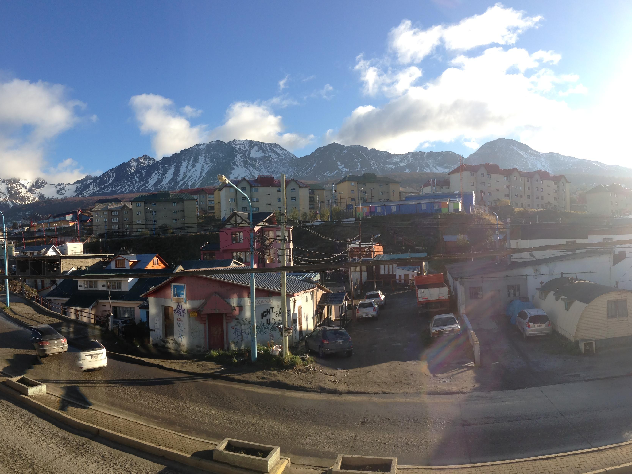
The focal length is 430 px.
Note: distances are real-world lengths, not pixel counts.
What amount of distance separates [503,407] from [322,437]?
5.48 meters

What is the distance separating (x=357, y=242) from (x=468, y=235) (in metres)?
21.7

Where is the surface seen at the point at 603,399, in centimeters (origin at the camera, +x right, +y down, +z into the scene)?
(840, 478, 1284)

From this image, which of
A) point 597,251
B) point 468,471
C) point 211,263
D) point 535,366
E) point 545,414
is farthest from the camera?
point 211,263

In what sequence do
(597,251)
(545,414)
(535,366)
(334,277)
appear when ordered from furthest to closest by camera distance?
(334,277) → (597,251) → (535,366) → (545,414)

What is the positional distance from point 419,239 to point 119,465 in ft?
204

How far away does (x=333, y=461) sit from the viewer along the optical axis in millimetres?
9258

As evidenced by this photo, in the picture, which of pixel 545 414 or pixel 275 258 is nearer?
pixel 545 414

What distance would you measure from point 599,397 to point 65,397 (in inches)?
640

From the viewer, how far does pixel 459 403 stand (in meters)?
12.9

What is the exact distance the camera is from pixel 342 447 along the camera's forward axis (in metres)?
9.90

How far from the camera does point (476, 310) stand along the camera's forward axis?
29480mm

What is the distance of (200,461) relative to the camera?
8.62 metres

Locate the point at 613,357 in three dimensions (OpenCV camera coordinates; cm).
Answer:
(1230, 499, 1821)

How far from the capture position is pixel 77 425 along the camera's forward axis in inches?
420

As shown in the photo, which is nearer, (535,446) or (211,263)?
(535,446)

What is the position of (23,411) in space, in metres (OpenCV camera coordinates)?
(-8.21, 4.90, 11.72)

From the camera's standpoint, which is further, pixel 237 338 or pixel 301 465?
pixel 237 338

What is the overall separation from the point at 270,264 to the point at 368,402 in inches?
1180

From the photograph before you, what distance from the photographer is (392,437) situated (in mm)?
10465

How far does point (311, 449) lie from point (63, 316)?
27816mm

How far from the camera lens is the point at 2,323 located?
2571cm

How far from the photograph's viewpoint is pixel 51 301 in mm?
36572
